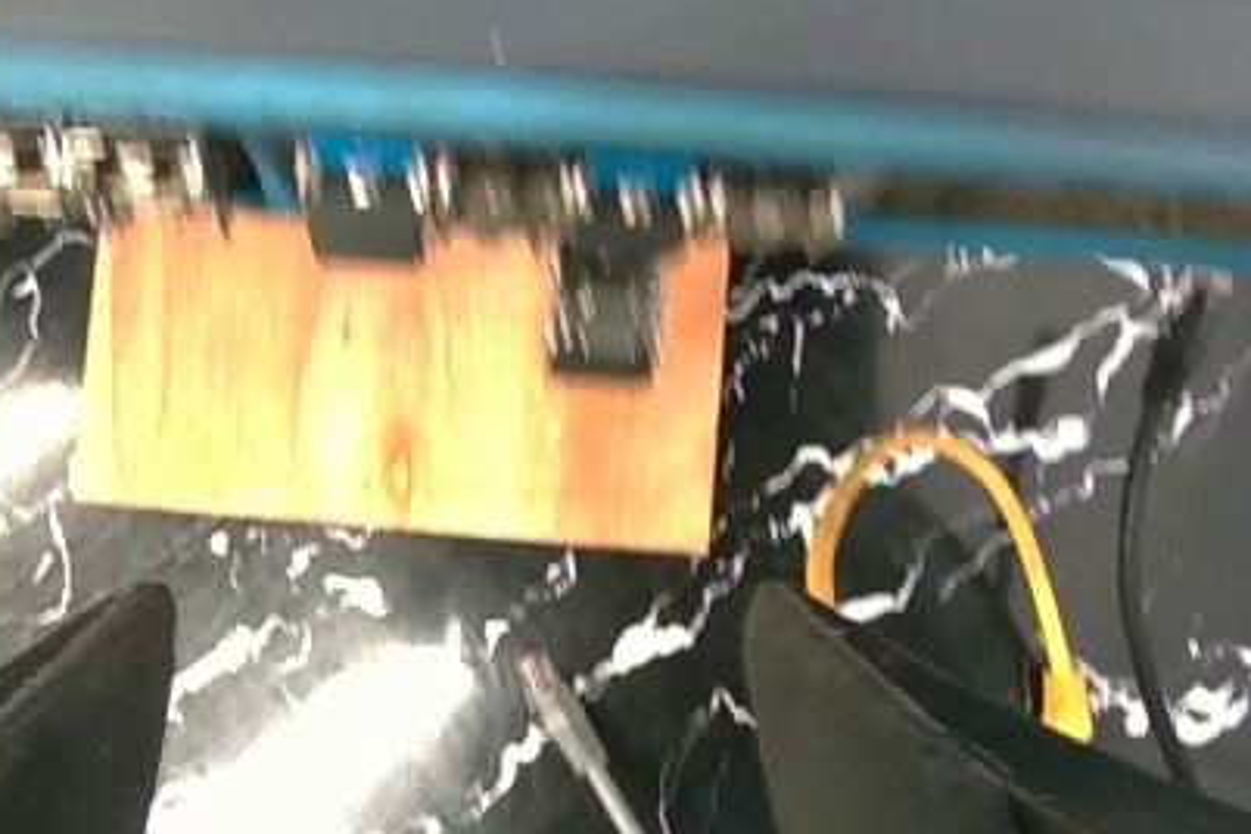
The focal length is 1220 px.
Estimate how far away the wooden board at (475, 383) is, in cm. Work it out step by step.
Actual span ≈ 22.0 cm
Edges: (89, 358), (716, 399)
Span in the image = √((716 - 89)² + (399 - 358)²) = 628 px
Distance from the camera = focal length × actual span / span in the image = 1220 × 22.0 / 628 = 42.7 cm
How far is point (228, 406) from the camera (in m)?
0.427
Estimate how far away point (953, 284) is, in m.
0.432
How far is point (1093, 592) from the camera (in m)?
0.424
